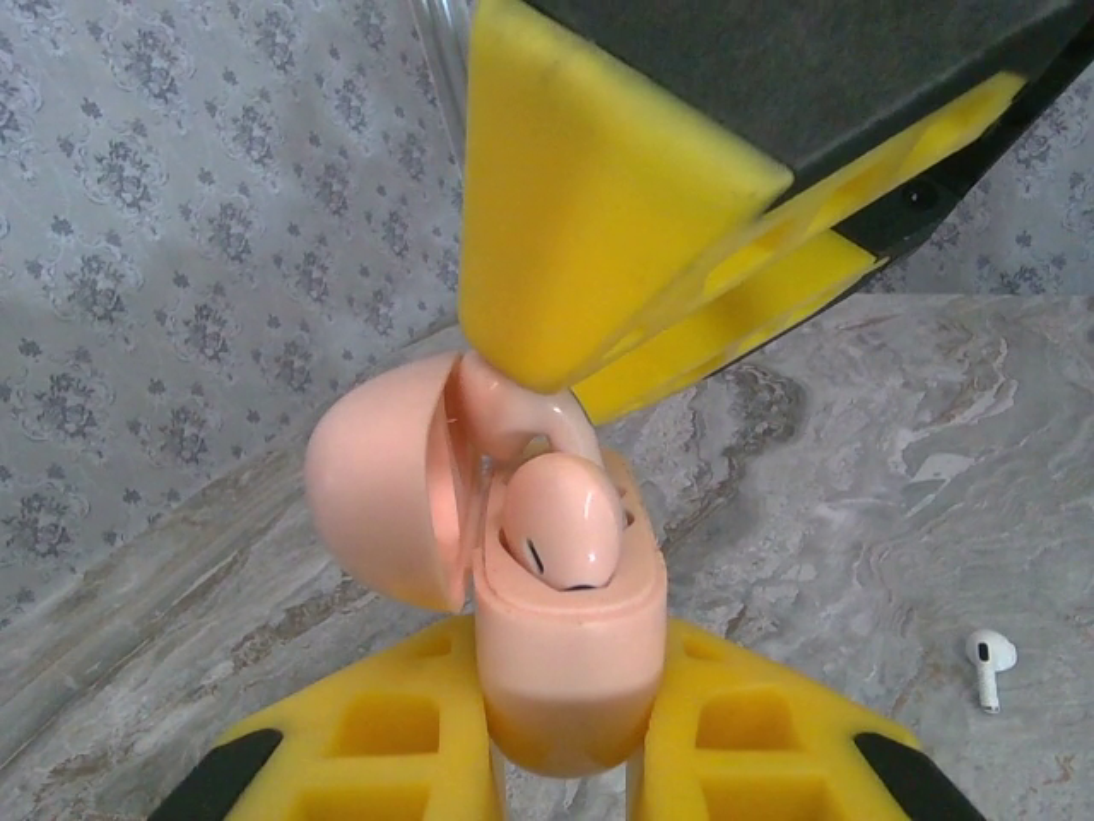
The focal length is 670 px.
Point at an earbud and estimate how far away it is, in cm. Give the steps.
Location: (988, 649)
Opposite edges: (991, 631), (991, 712)
Size in pixels = 712 - 631 = 81 px
True size: about 2.9 cm
Depth = focal length * true size / size in pixels = 670 * 2.9 / 81 = 24.0 cm
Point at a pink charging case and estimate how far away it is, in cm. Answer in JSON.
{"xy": [404, 500], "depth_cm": 6.7}
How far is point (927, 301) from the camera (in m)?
0.523
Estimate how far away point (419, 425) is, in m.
0.070
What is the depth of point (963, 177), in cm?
11.2
